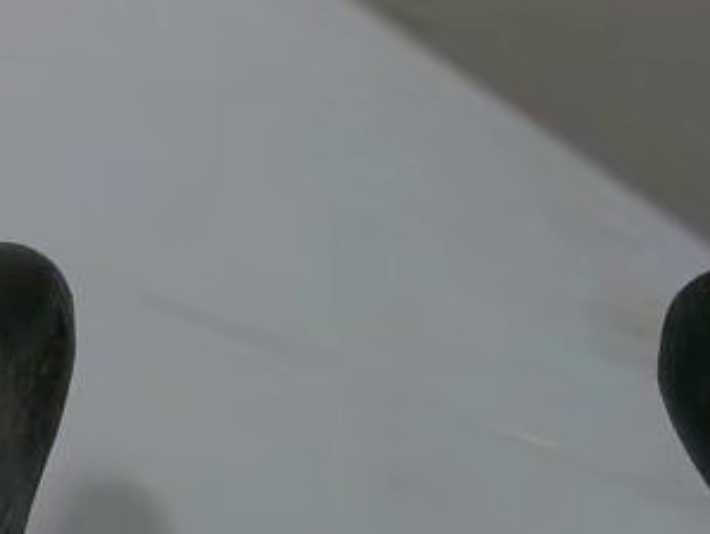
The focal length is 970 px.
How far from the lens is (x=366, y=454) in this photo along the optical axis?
0.206m

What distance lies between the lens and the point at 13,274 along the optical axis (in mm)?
91

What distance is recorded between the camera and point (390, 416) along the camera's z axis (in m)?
0.221

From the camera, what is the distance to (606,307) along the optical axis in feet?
1.040

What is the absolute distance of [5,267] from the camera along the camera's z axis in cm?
9.2

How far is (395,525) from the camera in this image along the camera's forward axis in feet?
0.620

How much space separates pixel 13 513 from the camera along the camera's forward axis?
0.084 metres

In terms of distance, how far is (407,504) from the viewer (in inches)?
7.70

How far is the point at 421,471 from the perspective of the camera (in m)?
0.206
